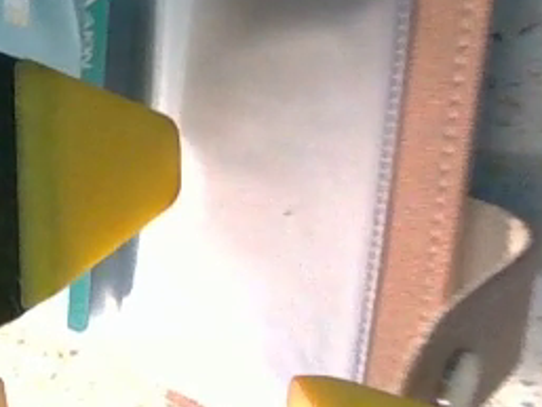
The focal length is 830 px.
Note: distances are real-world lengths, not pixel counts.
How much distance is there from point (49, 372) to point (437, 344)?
0.400ft

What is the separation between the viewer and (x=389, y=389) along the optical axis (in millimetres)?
160

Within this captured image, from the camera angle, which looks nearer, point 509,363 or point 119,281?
point 509,363

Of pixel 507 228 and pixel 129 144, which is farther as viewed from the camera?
pixel 507 228

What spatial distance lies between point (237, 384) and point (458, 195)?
0.216 feet

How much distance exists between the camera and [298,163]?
160mm

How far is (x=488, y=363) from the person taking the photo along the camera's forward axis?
0.150m

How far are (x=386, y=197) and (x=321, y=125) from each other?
17 millimetres

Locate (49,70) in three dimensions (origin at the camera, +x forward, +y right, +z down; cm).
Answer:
(11.3, -3.1, -1.9)

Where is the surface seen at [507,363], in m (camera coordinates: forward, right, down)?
(0.157, 0.040, 0.028)

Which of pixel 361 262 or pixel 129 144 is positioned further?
pixel 361 262

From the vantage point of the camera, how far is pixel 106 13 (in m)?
0.169

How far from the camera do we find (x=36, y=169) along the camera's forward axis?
11.3cm

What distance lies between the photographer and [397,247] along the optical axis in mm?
154

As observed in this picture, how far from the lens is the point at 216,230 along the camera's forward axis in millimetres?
173

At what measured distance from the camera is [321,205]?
16.0 centimetres

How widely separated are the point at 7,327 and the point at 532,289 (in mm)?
139

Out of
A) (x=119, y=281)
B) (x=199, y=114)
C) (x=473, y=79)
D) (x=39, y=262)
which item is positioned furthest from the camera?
(x=119, y=281)

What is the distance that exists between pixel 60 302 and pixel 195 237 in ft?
0.172

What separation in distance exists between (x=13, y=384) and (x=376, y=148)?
0.443ft

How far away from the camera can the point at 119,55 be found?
17.2 centimetres

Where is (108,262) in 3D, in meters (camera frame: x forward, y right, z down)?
(0.189, -0.037, 0.014)

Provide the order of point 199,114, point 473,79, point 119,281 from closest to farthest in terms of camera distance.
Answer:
point 473,79 < point 199,114 < point 119,281
